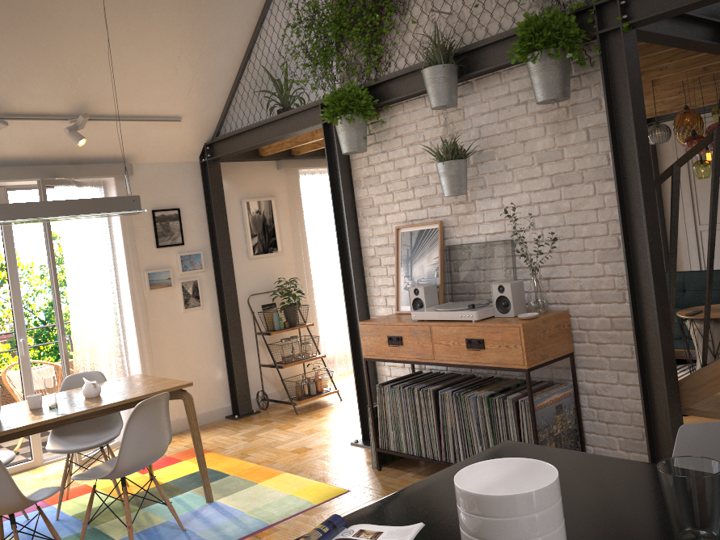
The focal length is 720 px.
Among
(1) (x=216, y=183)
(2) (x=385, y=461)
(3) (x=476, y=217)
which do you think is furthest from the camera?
(1) (x=216, y=183)

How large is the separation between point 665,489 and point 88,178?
551 cm

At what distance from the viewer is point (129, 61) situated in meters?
5.35

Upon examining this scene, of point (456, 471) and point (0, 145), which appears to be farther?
point (0, 145)

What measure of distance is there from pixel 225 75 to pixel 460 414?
11.6 ft

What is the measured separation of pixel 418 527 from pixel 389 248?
365 cm

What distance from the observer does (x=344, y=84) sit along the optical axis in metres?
4.96

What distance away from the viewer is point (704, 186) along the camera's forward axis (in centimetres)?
789

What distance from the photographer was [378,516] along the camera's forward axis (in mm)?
1533

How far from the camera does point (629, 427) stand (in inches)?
148

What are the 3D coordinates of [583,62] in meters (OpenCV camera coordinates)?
(1.13, -1.05, 3.58)

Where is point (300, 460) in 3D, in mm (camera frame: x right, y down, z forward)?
(-418, 1330, 5066)

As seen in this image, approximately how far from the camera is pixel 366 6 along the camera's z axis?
15.8 ft

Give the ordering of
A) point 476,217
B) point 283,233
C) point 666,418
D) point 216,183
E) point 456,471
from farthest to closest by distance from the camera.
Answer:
point 283,233
point 216,183
point 476,217
point 666,418
point 456,471

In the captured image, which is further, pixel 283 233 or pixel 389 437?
pixel 283 233

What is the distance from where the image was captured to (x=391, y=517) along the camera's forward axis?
59.8 inches

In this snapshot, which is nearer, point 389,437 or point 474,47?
point 474,47

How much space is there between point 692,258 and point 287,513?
598 centimetres

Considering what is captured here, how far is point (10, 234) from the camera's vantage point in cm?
570

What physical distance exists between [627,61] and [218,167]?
4.03 m

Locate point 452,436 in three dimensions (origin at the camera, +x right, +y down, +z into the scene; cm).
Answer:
(53, 95, 412)

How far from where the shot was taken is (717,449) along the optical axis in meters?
2.02

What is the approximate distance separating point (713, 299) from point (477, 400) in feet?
12.1
